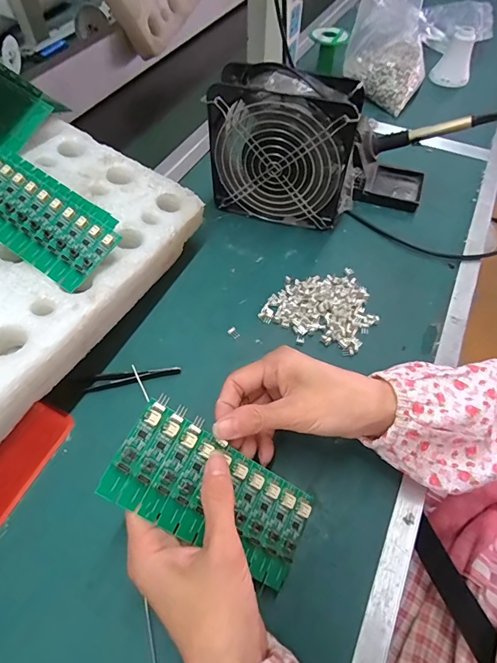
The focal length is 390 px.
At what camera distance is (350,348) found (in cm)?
38.1

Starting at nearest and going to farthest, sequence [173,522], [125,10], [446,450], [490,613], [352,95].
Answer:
[173,522] → [446,450] → [490,613] → [352,95] → [125,10]

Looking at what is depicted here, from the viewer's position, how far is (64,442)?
33.0 centimetres

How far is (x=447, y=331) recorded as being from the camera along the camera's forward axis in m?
0.394

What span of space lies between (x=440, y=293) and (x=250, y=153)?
0.251m

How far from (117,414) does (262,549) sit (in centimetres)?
16.5

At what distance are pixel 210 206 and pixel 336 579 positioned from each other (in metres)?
0.409

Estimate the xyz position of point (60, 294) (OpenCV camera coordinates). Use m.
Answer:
(-0.149, -0.029, 0.306)

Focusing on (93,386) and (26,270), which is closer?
(26,270)

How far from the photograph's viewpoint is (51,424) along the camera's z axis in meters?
0.320

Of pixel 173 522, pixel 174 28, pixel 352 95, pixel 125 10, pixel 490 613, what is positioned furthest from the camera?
pixel 174 28

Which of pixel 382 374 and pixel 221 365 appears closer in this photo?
pixel 382 374

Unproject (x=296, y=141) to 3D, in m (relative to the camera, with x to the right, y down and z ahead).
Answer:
(0.048, -0.190, 0.392)

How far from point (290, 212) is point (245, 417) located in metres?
0.287

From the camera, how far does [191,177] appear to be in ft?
1.723

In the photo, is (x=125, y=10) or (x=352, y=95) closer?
(x=352, y=95)

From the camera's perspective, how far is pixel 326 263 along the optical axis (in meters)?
0.448

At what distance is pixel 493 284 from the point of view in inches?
53.55

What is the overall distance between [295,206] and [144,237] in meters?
0.184

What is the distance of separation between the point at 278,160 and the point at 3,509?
40.1 centimetres

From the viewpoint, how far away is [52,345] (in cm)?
28.0

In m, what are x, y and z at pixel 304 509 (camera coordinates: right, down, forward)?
(0.040, 0.126, 0.277)

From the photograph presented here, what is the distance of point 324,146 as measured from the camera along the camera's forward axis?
389 millimetres
